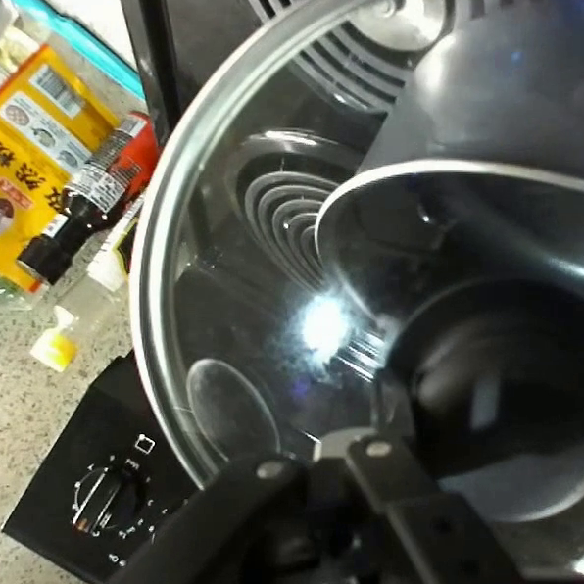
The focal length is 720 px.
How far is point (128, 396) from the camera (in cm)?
62.8
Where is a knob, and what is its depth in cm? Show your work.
Location: (106, 492)
Endpoints: (74, 499), (141, 503)
Size in the image = sqrt((141 - 74)^2 + (503 - 499)^2) = 67 px
True size ≈ 5.5 cm
Depth = focal length * true size / size in the image = 720 * 5.5 / 67 = 59.1 cm
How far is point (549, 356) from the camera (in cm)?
15.5
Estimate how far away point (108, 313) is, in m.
0.710
